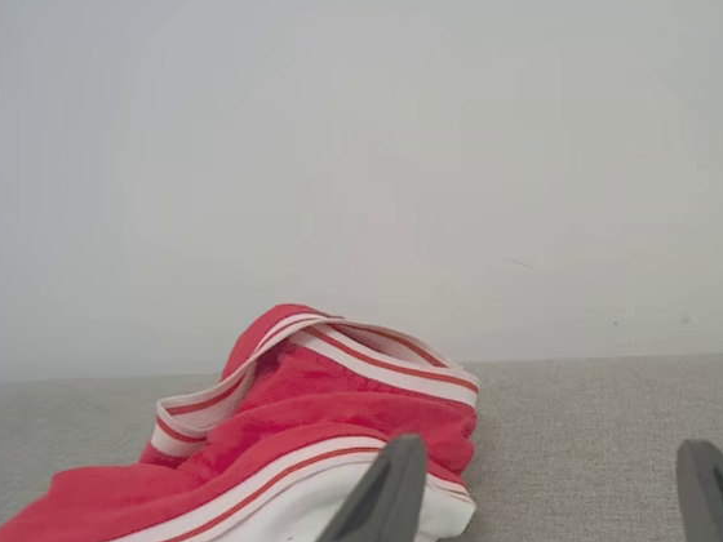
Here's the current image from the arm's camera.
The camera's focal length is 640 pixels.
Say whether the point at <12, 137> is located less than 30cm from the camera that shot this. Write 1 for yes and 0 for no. 0
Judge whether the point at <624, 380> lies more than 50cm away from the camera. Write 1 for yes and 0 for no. 0
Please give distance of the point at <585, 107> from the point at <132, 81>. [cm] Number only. 36.5
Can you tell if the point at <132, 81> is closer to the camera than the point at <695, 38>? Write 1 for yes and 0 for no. 0
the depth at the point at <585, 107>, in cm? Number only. 49.6
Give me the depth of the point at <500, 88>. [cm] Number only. 51.0
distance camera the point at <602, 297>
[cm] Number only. 54.1
